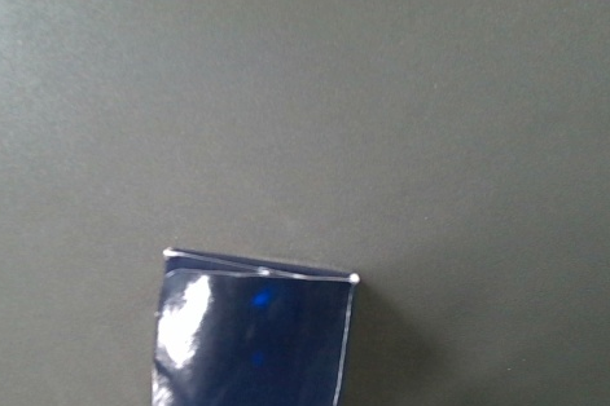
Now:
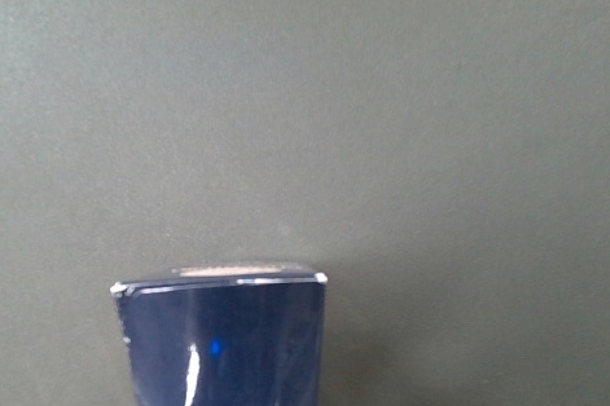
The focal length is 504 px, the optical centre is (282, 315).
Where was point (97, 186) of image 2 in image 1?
[106, 194]
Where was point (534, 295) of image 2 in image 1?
[555, 276]
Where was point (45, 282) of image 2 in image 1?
[60, 291]
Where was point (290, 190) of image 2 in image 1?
[294, 185]
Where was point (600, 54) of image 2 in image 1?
[606, 21]
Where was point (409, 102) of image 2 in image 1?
[409, 88]
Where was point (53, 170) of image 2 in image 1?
[63, 181]
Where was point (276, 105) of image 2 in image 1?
[275, 101]
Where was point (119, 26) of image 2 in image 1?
[120, 39]
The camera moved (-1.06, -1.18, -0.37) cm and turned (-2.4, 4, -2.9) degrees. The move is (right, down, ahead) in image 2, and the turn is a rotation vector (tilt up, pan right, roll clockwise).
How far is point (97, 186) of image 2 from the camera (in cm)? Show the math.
In image 1: (106, 194)
Lens distortion: small
Without the rotation = (106, 194) rotated by (2.4, -4, 2.9) degrees = (70, 158)
Shift in y = 158 - 186 = -28 px
Pixels from centre = 158 - 315 = -157 px
Depth = (focal length * move down - pixels from centre * move ahead) / shift = (504 * (-1.18) - (-157) * (-0.37)) / (-28) = (-594.72 - 58.09) / (-28) = -652.81 / (-28) = 23.3 cm
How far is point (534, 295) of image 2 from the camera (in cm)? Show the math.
In image 1: (555, 276)
Lens distortion: small
Without the rotation = (555, 276) rotated by (2.4, -4, 2.9) degrees = (514, 269)
Shift in y = 269 - 295 = -26 px
Pixels from centre = 269 - 315 = -46 px
Depth = (focal length * move down - pixels from centre * move ahead) / shift = (504 * (-1.18) - (-46) * (-0.37)) / (-26) = (-594.72 - 17.02) / (-26) = -611.74 / (-26) = 23.5 cm
